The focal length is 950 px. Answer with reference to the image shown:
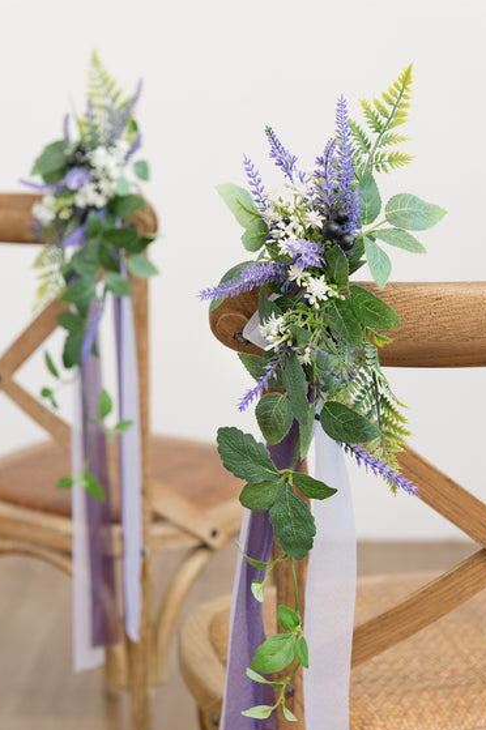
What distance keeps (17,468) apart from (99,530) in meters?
0.27

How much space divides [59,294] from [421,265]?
2118 mm

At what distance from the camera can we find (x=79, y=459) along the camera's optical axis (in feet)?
4.87

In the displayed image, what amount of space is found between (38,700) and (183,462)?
669 millimetres

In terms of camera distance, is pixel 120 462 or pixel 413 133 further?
pixel 413 133

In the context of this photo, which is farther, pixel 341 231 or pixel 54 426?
pixel 54 426

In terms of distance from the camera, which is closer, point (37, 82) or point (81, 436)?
point (81, 436)

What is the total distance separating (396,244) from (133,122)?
2.83 ft

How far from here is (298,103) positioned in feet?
10.0

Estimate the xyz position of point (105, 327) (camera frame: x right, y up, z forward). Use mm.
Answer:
(-486, 134, 3361)

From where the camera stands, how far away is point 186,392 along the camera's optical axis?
3.23m

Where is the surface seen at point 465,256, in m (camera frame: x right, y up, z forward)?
(0.72, 0.35, 3.08)

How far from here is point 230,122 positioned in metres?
3.07

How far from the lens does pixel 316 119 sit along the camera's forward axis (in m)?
3.09

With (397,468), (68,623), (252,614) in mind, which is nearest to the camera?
(397,468)

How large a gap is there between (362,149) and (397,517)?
8.81 ft

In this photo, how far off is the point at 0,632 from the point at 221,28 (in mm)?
1925

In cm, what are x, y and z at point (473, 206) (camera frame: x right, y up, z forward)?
(74, 51, 306)

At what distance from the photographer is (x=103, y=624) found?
61.9 inches

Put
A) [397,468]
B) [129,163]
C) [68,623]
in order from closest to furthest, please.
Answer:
[397,468] < [129,163] < [68,623]

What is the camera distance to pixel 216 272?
3239 mm

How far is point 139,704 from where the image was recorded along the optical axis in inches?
63.6

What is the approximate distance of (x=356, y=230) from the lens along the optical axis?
2.17 ft
